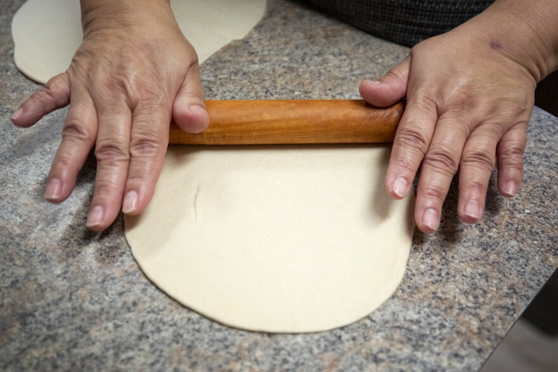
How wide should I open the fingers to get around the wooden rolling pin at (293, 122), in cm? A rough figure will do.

3 centimeters

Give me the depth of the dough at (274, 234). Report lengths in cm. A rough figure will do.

46 centimeters

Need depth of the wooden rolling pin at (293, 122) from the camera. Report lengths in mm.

500 millimeters

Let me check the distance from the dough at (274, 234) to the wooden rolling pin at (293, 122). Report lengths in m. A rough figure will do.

0.10 meters

